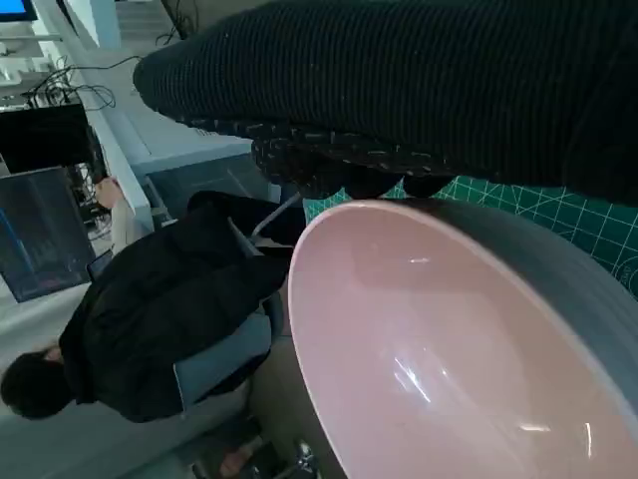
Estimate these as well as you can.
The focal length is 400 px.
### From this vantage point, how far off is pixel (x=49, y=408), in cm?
110.8 cm

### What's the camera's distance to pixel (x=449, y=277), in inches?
6.3 in

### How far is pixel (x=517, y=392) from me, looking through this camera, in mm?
159 mm

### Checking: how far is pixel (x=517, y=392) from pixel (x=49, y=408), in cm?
132.4 cm

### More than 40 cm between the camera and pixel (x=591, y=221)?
No

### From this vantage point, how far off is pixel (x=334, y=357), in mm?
186 mm

